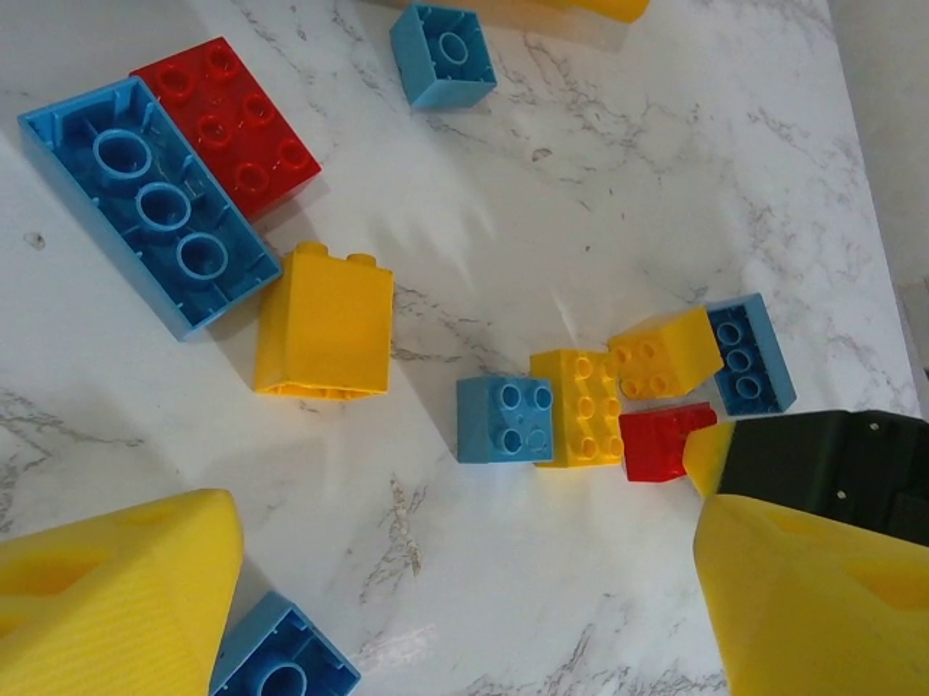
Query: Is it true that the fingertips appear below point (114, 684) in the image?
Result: No.
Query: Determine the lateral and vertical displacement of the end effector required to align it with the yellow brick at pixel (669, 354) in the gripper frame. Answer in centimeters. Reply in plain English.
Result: The alignment correction needed for the yellow brick at pixel (669, 354) in the gripper's frame is 8.8 cm to the right and 5.4 cm down.
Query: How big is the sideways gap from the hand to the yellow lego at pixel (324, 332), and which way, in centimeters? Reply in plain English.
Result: The left/right displacement of the yellow lego at pixel (324, 332) relative to the tool tip is 4.1 cm to the left.
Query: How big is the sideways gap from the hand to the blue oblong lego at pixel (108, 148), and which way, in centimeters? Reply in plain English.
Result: The left/right displacement of the blue oblong lego at pixel (108, 148) relative to the tool tip is 9.6 cm to the left.
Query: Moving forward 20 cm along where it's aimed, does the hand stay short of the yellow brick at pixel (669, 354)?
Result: no
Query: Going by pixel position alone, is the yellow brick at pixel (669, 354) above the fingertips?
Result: Yes.
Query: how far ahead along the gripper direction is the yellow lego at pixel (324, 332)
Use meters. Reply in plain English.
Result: To be level with the yellow lego at pixel (324, 332), the gripper must still advance 0.072 m.
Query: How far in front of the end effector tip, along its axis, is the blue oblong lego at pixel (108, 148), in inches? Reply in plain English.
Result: Moving straight along its axis, the tool tip reaches the level of the blue oblong lego at pixel (108, 148) after 3.3 in.
